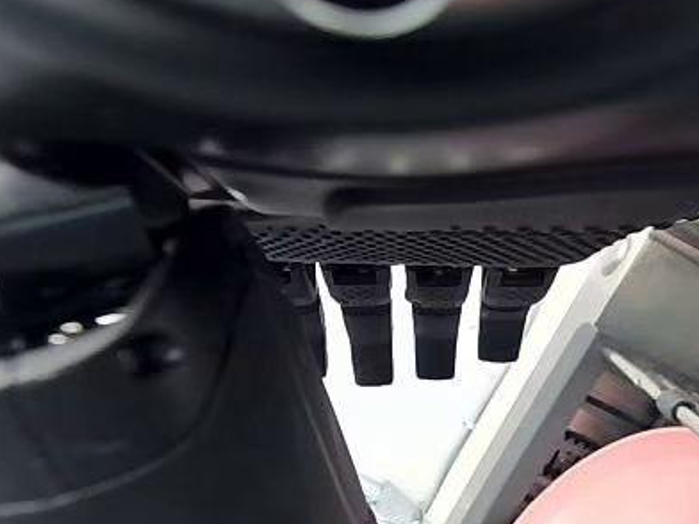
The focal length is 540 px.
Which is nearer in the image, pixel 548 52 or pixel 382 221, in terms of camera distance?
pixel 548 52

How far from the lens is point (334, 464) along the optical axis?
0.067 metres

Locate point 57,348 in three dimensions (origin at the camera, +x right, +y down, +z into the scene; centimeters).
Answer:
(-2.5, 0.8, 4.9)

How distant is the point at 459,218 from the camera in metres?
0.068

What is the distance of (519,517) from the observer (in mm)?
359

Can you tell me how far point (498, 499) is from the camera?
15.92 inches

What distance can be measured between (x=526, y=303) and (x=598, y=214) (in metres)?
0.082

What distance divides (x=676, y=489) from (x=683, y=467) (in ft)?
0.042

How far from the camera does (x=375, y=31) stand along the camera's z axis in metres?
0.049

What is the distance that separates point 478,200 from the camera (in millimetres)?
62

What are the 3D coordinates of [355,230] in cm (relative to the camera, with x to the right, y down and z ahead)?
(0.1, -0.4, 7.8)

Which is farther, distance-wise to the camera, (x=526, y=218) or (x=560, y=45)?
(x=526, y=218)

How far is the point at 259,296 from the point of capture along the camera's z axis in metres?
0.061

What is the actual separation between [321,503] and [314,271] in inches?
3.04

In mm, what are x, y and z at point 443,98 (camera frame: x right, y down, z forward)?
(9, -15, 51)

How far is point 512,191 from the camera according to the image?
6.0 cm

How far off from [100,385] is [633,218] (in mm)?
62

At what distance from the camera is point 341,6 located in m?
0.048

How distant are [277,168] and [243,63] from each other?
10mm
